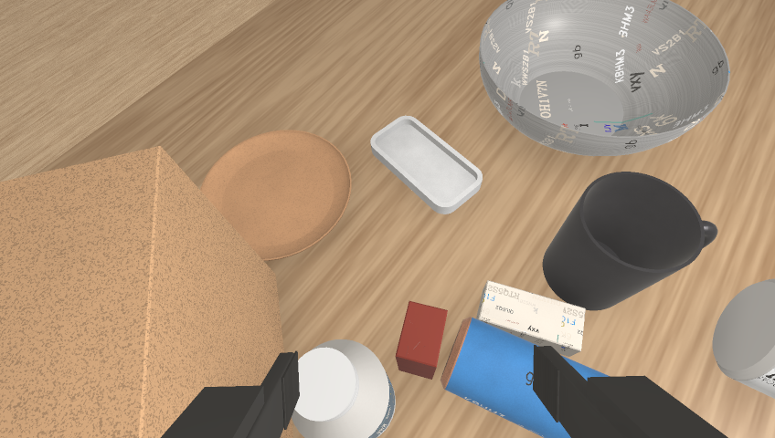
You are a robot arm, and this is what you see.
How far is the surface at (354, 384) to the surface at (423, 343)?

80 mm

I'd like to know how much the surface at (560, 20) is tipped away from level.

57°

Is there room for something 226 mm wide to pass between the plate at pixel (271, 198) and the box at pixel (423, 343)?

No

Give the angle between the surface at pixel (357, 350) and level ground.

63°

